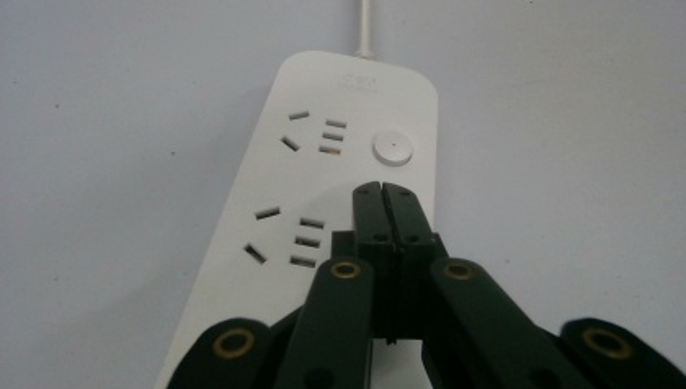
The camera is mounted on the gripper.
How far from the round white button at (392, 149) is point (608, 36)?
roughly 211 mm
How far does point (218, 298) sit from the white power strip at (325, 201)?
roughly 43 mm
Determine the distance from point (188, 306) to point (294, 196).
roughly 44 mm
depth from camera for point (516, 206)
roughly 158 mm
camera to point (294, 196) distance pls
roughly 116 mm
